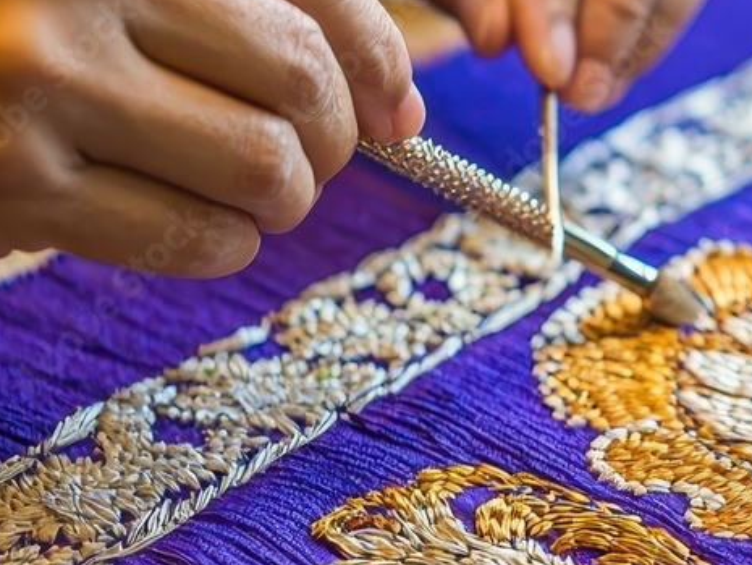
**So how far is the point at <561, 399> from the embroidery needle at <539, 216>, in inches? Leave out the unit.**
1.3

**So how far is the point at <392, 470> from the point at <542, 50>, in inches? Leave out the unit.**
3.9

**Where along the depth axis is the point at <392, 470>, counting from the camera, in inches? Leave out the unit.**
17.6

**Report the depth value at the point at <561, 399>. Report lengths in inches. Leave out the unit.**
18.3

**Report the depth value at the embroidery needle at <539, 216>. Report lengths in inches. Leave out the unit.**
18.6

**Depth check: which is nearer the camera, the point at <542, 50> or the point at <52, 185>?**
point at <52, 185>

